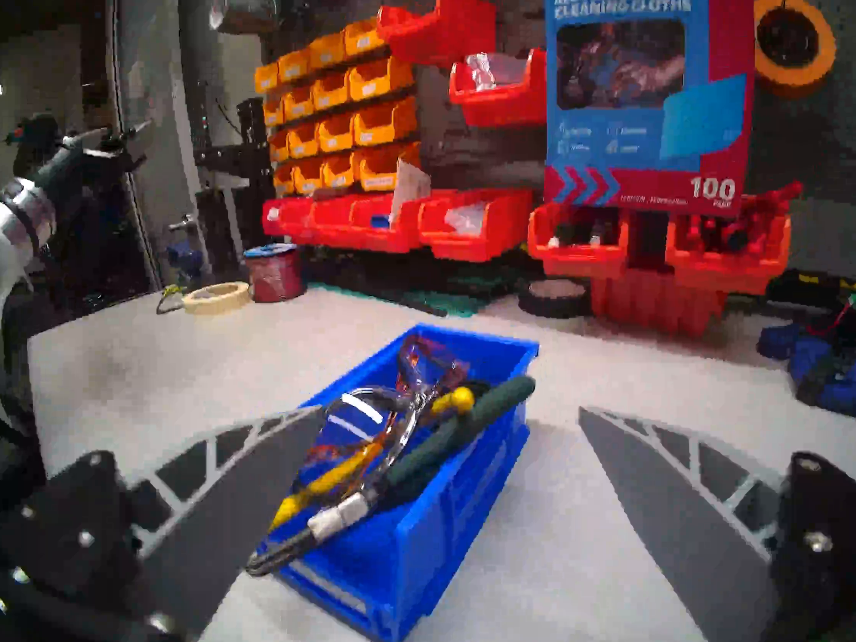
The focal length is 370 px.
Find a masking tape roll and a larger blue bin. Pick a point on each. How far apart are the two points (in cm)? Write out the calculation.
Masking tape roll: pixel (216, 299), depth ≈ 59.2 cm
Larger blue bin: pixel (381, 550), depth ≈ 20.0 cm
Offset across the image ≈ 38.3 cm
Depth offset = 59.2 - 20.0 = 39.2 cm
Total distance = √(offset across the image² + depth offset²) = √(38.3² + 39.2²) = 54.8 cm
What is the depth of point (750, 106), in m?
0.255
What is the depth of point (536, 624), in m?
0.158
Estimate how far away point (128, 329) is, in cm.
55.9
